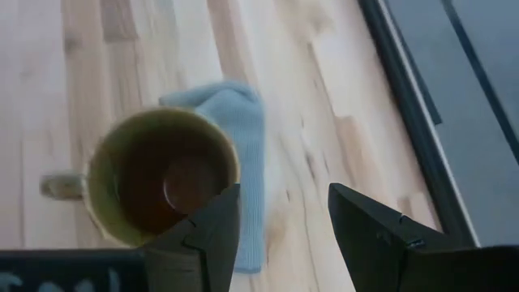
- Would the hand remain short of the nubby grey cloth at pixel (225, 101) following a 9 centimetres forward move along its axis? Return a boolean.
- true
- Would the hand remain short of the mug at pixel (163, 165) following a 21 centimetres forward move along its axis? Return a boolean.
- false
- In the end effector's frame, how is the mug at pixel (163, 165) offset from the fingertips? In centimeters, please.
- left by 10.9 centimetres, then down by 5.6 centimetres, then forward by 14.8 centimetres
